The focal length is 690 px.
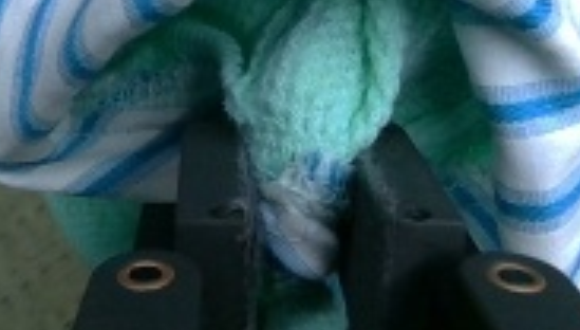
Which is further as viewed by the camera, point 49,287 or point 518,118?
point 49,287

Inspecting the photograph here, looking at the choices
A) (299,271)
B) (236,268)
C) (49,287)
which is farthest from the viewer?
(49,287)

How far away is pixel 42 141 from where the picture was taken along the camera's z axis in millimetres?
95

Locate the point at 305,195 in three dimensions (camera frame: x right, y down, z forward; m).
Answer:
(0.002, 0.004, 0.094)

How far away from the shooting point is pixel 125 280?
70 millimetres

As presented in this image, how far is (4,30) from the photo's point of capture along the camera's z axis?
0.297 feet

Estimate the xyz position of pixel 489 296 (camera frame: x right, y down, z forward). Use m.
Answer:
(0.020, 0.013, 0.071)

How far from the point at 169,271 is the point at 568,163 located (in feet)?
0.171

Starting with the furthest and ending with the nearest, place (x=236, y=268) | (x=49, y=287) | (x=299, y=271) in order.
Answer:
(x=49, y=287) > (x=299, y=271) > (x=236, y=268)

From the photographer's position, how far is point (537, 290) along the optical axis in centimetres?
7.3

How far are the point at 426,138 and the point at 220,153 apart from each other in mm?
37

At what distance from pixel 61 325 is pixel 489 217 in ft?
0.730

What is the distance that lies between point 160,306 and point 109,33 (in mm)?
35

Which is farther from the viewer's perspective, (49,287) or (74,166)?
(49,287)

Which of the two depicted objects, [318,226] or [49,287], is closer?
[318,226]

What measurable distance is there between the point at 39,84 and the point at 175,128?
24 millimetres

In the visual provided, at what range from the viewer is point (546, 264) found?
78 mm

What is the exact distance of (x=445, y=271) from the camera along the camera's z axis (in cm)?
7.9

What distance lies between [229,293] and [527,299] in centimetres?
3.1

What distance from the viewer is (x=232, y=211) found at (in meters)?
0.080

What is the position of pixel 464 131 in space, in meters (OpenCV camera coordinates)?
(0.026, -0.005, 0.106)

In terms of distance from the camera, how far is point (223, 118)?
101mm

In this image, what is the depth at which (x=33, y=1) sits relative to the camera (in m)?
0.090
